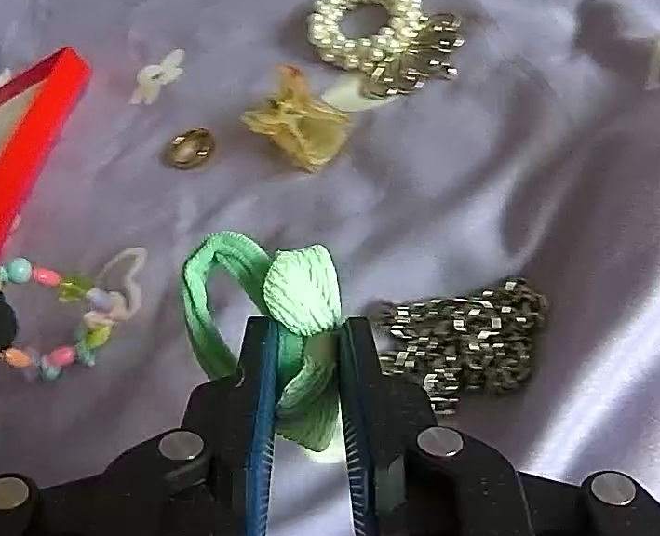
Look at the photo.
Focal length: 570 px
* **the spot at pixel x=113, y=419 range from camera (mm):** 188
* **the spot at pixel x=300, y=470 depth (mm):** 151
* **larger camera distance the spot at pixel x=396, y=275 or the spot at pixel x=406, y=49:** spot at pixel x=406, y=49
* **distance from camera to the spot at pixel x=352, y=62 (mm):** 245
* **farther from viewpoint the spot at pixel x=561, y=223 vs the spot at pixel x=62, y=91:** spot at pixel x=62, y=91
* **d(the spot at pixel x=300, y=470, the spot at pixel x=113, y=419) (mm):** 77
